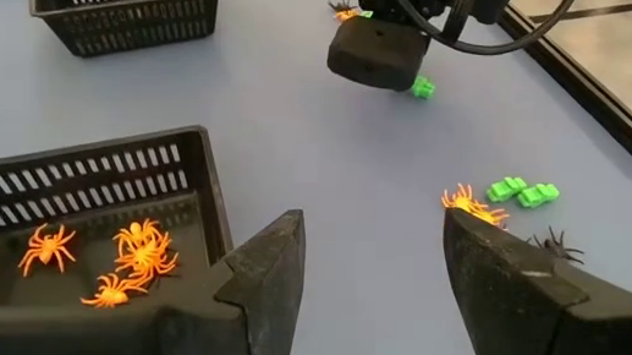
Current distance from fingertips to the orange spider at column 47, row 247?
[A] 230 mm
[B] 349 mm
A
pointing at the small black spider at column 342, row 6: required horizontal and vertical move
[A] left by 2 mm, up by 66 mm
[B] left by 2 mm, down by 66 mm
A
How far should the end effector advance along its axis to be level with the small black spider at column 342, row 6?
[A] 277 mm
[B] 401 mm
B
